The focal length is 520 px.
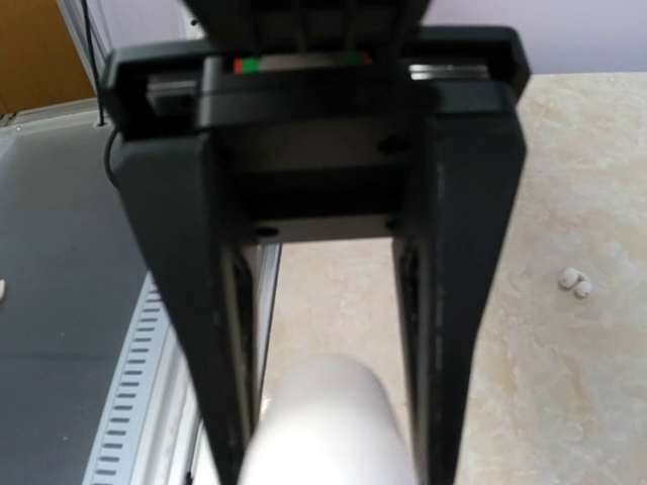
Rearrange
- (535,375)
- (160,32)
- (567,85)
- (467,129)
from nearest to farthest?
(467,129)
(535,375)
(567,85)
(160,32)

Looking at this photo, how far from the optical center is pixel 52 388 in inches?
16.04

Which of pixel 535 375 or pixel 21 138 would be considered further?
pixel 21 138

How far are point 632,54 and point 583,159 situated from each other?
0.296 meters

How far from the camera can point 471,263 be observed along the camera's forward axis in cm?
9.9

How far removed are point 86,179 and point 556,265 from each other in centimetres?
54.9

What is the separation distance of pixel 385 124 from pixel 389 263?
35.9cm

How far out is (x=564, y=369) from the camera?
356 millimetres

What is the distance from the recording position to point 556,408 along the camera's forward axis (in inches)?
13.25

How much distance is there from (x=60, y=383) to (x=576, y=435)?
16.19 inches

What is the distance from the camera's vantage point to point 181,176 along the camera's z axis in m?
0.098

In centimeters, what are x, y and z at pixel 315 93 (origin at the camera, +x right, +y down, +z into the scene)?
(-0.1, -3.0, 10.2)

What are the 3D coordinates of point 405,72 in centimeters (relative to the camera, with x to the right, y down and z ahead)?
(1.9, -3.6, 10.6)

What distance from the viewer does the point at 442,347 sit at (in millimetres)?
99

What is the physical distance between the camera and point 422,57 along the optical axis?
0.112 m

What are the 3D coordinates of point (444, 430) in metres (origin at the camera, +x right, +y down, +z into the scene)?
(0.025, 0.038, 0.099)

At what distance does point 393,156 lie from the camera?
114 millimetres

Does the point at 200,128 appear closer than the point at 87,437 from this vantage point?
Yes

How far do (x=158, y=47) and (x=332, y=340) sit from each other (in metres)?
0.324

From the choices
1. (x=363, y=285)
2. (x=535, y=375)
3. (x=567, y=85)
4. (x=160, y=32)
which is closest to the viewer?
(x=535, y=375)

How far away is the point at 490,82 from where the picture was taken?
0.103 metres

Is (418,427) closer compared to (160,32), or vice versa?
(418,427)

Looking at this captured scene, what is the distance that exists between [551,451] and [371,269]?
21.1 cm
